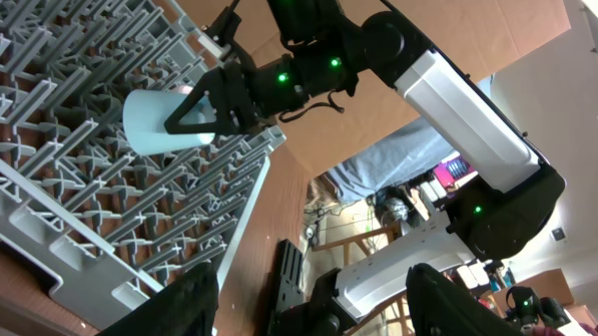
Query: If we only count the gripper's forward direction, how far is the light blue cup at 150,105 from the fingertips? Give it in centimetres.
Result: Projected onto the approach axis, the distance from the fingertips to the light blue cup at 150,105 comes to 27.5 centimetres.
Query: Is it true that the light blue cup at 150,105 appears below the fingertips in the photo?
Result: No.
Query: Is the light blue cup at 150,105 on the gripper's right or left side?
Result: From the hand's current position, the light blue cup at 150,105 is to the left.
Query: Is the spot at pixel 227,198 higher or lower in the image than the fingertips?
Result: The spot at pixel 227,198 is higher in the image.
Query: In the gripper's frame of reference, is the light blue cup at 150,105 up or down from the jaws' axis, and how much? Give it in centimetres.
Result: For the arm to point straight at the light blue cup at 150,105, its up/down shift in the gripper frame is 2.6 centimetres down.
